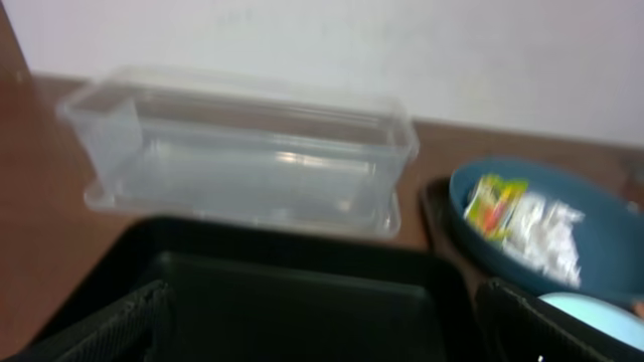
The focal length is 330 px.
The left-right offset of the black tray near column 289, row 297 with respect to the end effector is 3 centimeters left.
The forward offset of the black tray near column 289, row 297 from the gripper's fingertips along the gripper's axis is 13 centimeters.
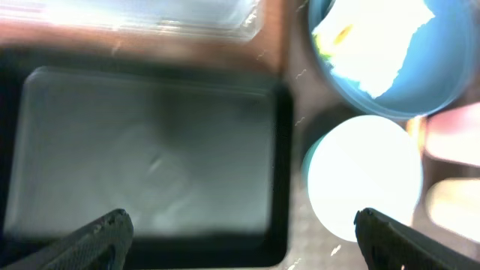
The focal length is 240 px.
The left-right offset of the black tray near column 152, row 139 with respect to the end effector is 9 centimeters left.
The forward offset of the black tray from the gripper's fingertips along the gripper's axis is 15 centimeters.
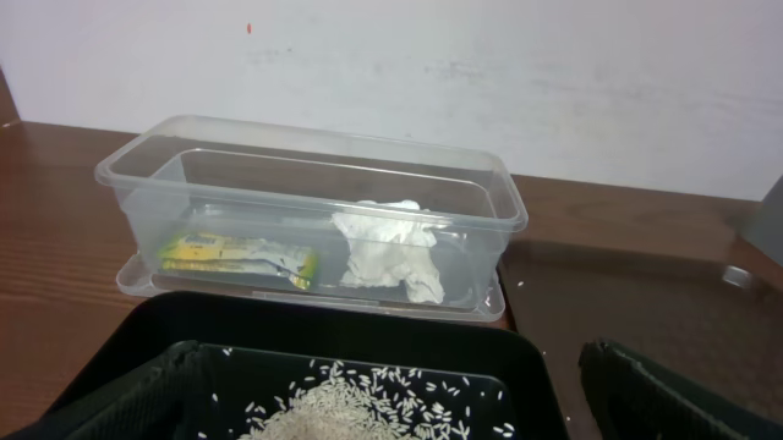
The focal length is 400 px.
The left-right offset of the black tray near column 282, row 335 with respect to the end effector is 8 centimeters left.
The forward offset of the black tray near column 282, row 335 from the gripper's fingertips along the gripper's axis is 15 centimeters.
